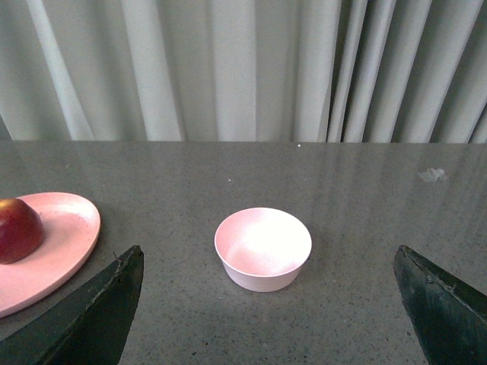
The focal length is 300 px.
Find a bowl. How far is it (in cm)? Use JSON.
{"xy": [262, 249], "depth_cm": 42.4}
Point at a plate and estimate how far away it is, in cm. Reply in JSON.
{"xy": [64, 236], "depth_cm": 43.7}
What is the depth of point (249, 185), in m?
0.561
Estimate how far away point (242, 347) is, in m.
0.307
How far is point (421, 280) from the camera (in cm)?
8.6
